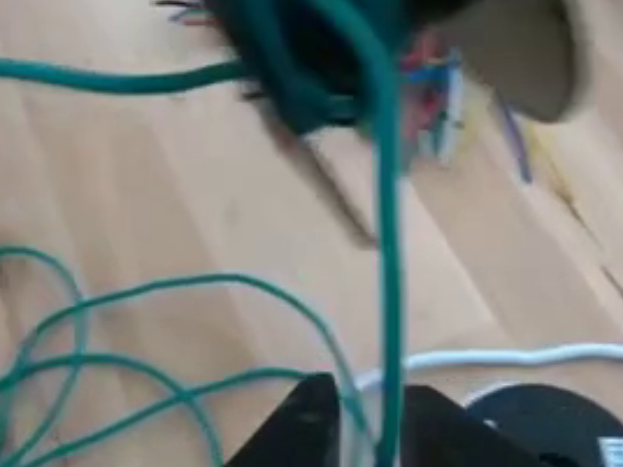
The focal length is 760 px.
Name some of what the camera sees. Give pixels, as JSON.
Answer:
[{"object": "rising strand", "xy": [391, 279]}]

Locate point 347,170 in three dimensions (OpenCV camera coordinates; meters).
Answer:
(0.014, -0.025, 0.303)

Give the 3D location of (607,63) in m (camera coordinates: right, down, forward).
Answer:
(0.142, -0.081, 0.367)

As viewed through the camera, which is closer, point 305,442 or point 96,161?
point 305,442

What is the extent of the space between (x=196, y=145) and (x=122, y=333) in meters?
0.087

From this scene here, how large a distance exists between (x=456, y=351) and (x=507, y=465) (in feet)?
0.607

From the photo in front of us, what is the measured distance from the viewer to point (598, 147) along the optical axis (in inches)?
13.08

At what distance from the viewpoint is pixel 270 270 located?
0.888ft

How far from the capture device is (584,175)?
0.322m

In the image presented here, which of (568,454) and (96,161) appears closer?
(568,454)

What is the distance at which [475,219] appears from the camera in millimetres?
298

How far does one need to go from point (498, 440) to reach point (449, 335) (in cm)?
18.6

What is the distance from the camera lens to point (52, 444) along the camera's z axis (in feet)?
0.731

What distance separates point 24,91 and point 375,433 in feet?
0.630

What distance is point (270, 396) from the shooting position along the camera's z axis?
0.796 ft

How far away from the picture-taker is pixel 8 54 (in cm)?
31.2

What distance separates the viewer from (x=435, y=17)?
0.102 meters

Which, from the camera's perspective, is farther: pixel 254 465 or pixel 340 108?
pixel 340 108
